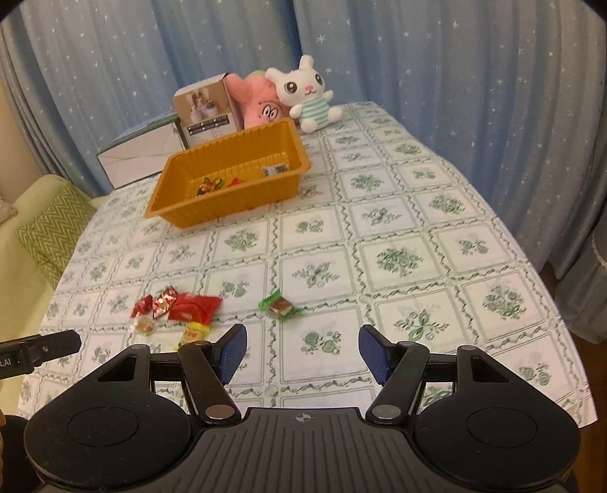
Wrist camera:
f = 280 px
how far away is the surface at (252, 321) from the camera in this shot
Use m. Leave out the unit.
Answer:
0.305
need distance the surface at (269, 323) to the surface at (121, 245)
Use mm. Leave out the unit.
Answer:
376
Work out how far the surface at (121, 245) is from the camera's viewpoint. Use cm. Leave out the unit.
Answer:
47.2
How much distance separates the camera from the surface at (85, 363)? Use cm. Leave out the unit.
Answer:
29.8
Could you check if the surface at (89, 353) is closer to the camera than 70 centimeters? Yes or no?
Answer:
Yes.
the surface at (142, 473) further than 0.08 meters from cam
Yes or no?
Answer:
No.
